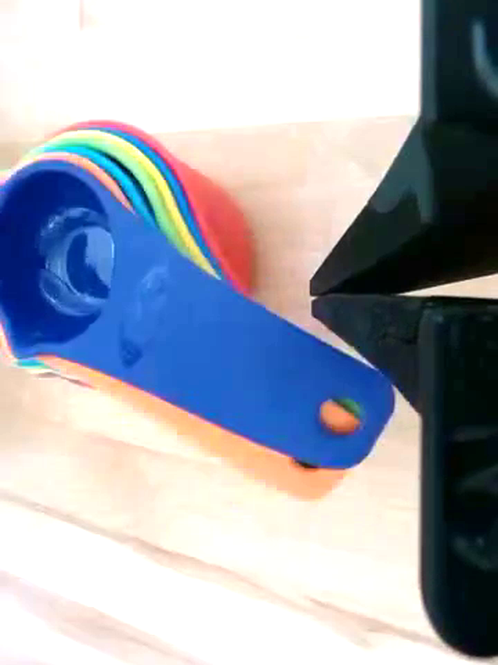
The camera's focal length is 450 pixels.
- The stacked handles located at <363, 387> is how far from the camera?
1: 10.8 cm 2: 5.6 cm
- 1
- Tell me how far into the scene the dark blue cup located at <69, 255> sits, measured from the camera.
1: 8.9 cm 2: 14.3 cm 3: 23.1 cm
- 2
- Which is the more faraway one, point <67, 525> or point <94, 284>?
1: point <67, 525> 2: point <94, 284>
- 1
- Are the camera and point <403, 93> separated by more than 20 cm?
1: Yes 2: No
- 2
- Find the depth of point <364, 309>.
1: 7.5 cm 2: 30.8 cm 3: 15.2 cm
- 1
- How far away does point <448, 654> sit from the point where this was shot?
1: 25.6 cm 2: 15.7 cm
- 2
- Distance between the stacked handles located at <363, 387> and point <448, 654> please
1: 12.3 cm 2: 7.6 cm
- 1
